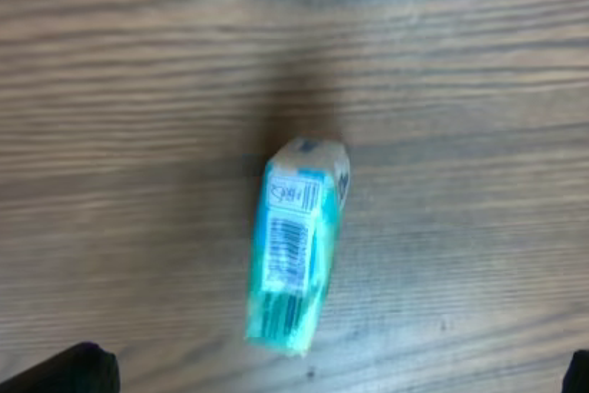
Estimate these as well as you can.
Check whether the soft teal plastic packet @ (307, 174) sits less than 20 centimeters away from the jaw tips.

yes

